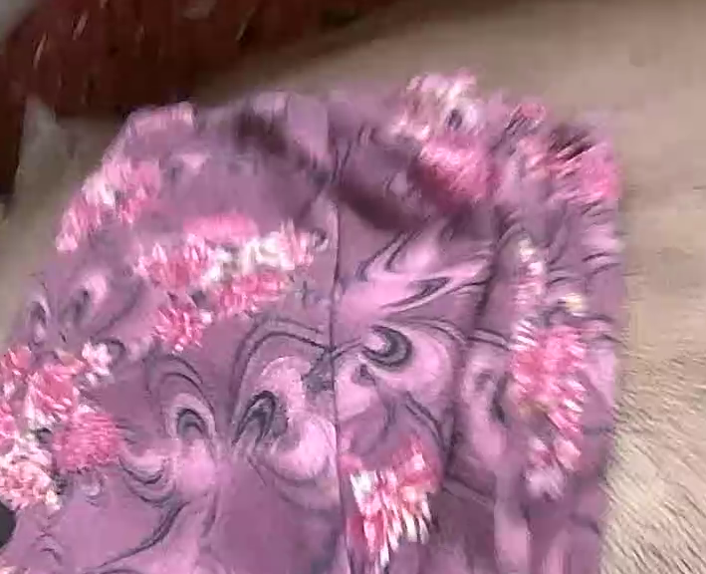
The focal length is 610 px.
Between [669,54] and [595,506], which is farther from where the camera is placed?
[669,54]

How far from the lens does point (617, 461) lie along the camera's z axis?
0.433 ft

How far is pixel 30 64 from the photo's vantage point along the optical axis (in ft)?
2.190

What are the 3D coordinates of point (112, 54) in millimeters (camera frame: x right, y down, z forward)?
(-263, -269, 611)

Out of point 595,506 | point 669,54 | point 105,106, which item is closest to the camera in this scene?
point 595,506

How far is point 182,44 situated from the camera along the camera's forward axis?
55.7cm

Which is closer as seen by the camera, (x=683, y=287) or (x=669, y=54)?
(x=683, y=287)

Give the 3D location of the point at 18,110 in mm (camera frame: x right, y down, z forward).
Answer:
(-456, -268, 738)

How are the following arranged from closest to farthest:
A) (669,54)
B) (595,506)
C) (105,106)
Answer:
(595,506) → (669,54) → (105,106)

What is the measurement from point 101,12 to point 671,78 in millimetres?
568

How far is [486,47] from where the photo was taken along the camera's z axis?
0.956 ft

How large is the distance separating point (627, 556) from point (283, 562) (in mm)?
88

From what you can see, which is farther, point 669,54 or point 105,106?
point 105,106

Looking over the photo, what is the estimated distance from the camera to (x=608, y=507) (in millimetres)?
125

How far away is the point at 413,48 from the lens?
13.07 inches

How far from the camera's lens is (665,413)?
134mm

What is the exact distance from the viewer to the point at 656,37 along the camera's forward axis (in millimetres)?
236

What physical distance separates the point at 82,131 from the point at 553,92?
637 millimetres

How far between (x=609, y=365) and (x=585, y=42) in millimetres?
180

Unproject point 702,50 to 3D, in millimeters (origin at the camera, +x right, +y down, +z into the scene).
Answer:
(140, -108, 215)

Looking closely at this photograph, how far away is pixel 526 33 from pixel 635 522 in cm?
24.8

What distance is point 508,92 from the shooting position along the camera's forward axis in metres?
0.254

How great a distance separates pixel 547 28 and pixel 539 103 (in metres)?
0.072
